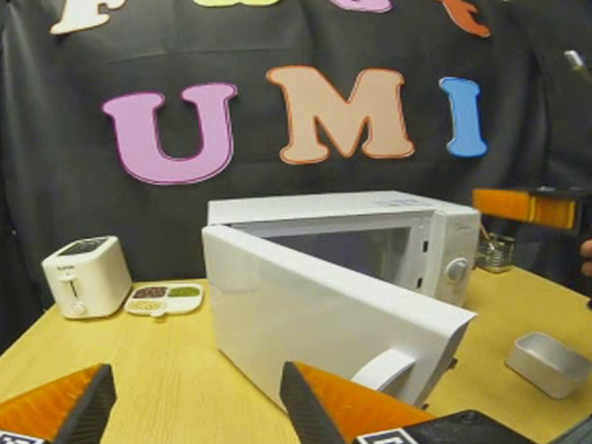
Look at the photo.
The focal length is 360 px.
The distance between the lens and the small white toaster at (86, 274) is 526 mm.
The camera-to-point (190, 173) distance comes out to 759 mm.
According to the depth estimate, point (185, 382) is 397 mm from the camera.
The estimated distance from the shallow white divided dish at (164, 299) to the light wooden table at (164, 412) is 368 mm.
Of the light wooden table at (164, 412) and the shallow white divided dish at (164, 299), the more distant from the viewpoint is the shallow white divided dish.
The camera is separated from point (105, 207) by 729 mm.
